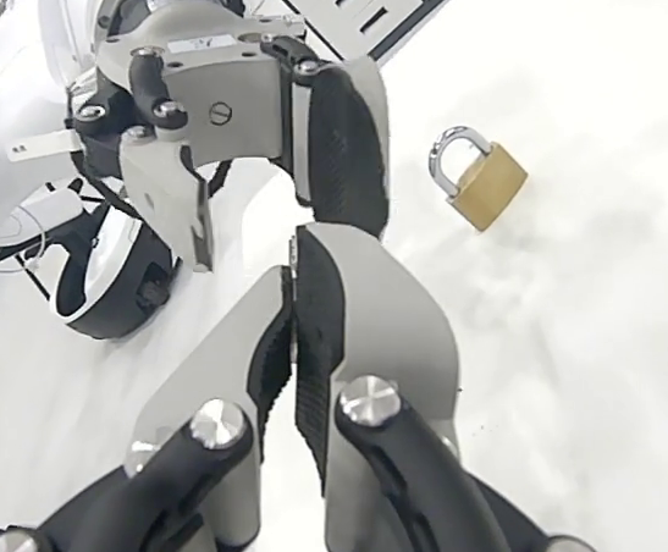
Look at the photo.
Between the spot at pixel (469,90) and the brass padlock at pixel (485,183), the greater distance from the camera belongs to the spot at pixel (469,90).
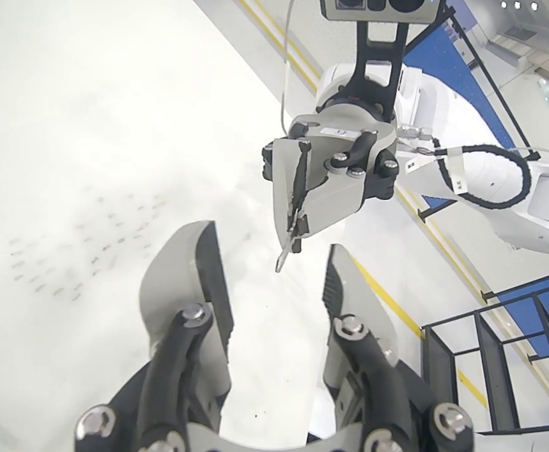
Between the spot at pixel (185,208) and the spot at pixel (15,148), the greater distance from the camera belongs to the spot at pixel (185,208).
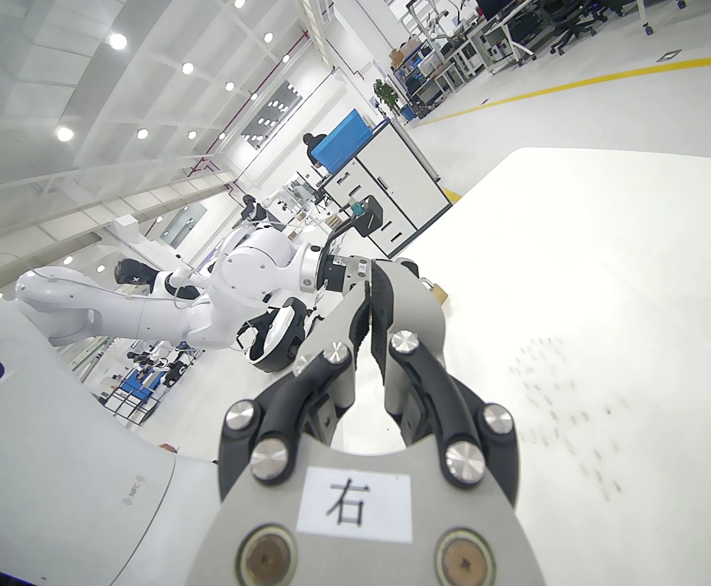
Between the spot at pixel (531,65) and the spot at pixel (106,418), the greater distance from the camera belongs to the spot at pixel (531,65).
